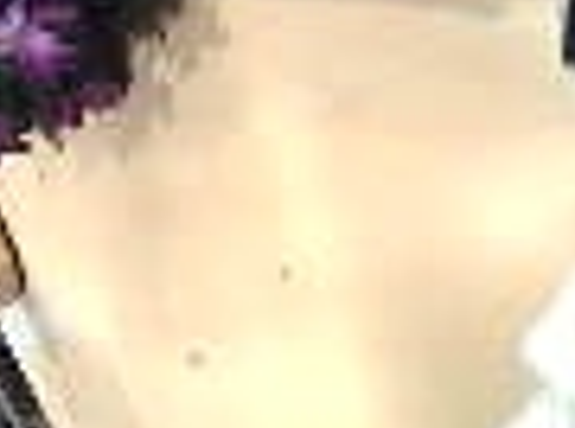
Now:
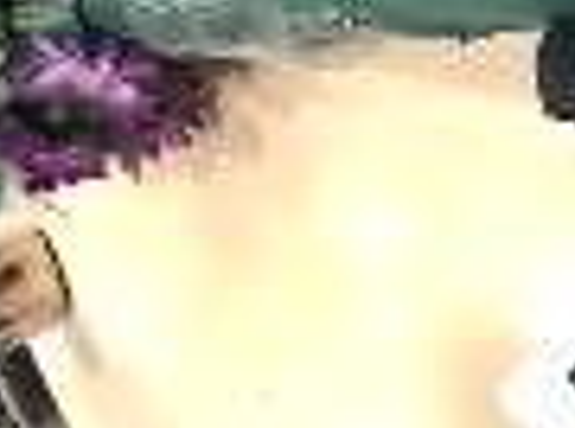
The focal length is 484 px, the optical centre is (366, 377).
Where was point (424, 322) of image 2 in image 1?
[374, 258]
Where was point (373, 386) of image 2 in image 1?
[320, 349]
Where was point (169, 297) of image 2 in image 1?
[108, 261]
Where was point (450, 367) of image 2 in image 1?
[410, 317]
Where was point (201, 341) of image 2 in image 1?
[141, 310]
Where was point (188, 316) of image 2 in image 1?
[127, 281]
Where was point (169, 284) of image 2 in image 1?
[106, 246]
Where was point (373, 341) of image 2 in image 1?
[315, 290]
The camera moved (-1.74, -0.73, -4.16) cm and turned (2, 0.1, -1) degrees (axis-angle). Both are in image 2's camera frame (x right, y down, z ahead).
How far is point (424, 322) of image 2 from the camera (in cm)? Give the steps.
Same point in image 1: (374, 258)
Lens distortion: small
Without the rotation = (374, 258) rotated by (-2, -0.1, 1) degrees = (375, 276)
Shift in x = 375 − 424 = -49 px
Pixels from centre = 375 − 366 = 9 px
Depth = (focal length × move right − pixels from centre × move ahead) / shift = (484 × (-1.74) − 9 × (-4.16)) / (-49) = (-842.16 − (-37.44)) / (-49) = -804.72 / (-49) = 16.4 cm
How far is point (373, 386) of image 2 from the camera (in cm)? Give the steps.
Same point in image 1: (320, 349)
Lens distortion: small
Without the rotation = (320, 349) rotated by (-2, -0.1, 1) degrees = (320, 365)
Shift in x = 320 − 373 = -53 px
Pixels from centre = 320 − 366 = -46 px
Depth = (focal length × move right − pixels from centre × move ahead) / shift = (484 × (-1.74) − (-46) × (-4.16)) / (-53) = (-842.16 − 191.36) / (-53) = -1033.52 / (-53) = 19.5 cm
